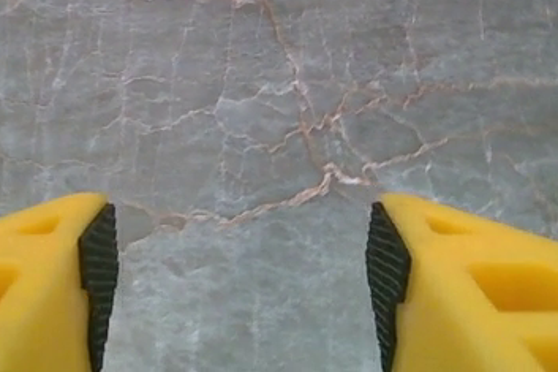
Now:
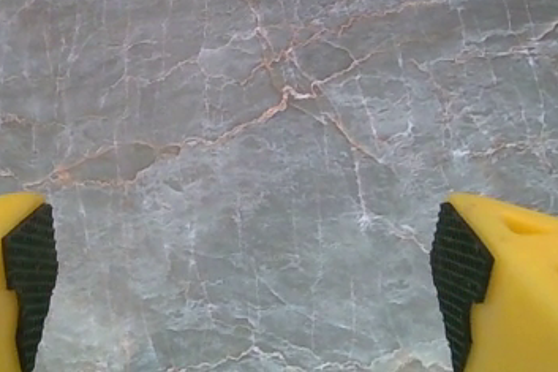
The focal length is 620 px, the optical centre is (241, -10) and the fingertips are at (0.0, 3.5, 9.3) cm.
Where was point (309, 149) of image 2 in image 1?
[355, 253]
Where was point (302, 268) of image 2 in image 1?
out of view
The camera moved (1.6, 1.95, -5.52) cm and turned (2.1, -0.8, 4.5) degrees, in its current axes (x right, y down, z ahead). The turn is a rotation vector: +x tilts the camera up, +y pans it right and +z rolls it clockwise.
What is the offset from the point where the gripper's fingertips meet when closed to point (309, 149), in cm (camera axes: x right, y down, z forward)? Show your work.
In image 1: (355, 253)
Lens distortion: small
With the camera's turn undone = (355, 253) rotated by (-2.1, 0.8, -4.5) degrees = (387, 271)
Disparity in y = 271 − 149 = 122 px
Pixels from centre = 271 − (-10) = 281 px
Depth = (focal length × move down − pixels from centre × move ahead) ÷ disparity = (620 × 1.95 − 281 × (-5.52)) ÷ 122 = (1209 − (-1551.12)) ÷ 122 = 2760.12 ÷ 122 = 22.6 cm
Right of the camera = (x − centre x) × depth ÷ focal length = (309 − 241) × 22.6 ÷ 620 = 2.5 cm
Down from the camera = (y − centre y) × depth ÷ focal length = (149 − (-10)) × 22.6 ÷ 620 = 5.8 cm
Offset = (right, down, depth) − fingertips = (2.5, 5.8, 22.6) − (0.0, 3.5, 9.3) = (2.5, 2.3, 13.3) cm
Between the fingers? no
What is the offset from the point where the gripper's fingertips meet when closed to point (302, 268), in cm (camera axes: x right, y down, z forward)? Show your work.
In image 1: out of view, so can't triangulate
Estimated depth ≈ 21.5 cm
Right of the camera = (x − centre x) × depth ÷ focal length = (302 − 241) × 21.5 ÷ 620 = 2.1 cm
Down from the camera = (y − centre y) × depth ÷ focal length = (268 − (-10)) × 21.5 ÷ 620 = 9.6 cm
Offset = (right, down, depth) − fingertips = (2.1, 9.6, 21.5) − (0.0, 3.5, 9.3) = (2.1, 6.1, 12.2) cm
Between the fingers? no
